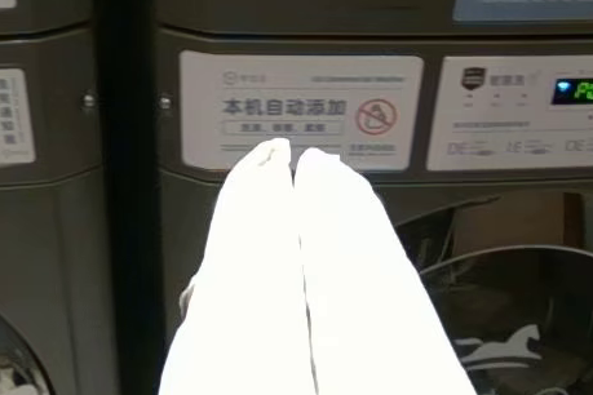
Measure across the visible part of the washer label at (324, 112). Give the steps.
True span ≈ 19.2 cm
Opposite edges: (180, 109), (415, 115)
Span in pixels = sqrt((415 - 180)^2 + (115 - 109)^2) = 235 px
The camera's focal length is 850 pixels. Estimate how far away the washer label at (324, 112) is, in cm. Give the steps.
Distance = focal length * true span / span in pixels = 850 * 19.2 / 235 = 69.4 cm
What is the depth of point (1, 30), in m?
0.647
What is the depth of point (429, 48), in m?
0.665
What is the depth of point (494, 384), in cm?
90.4
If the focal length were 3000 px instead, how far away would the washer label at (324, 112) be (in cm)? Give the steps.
Distance = focal length * true span / span in pixels = 3000 * 19.2 / 235 = 245.1 cm
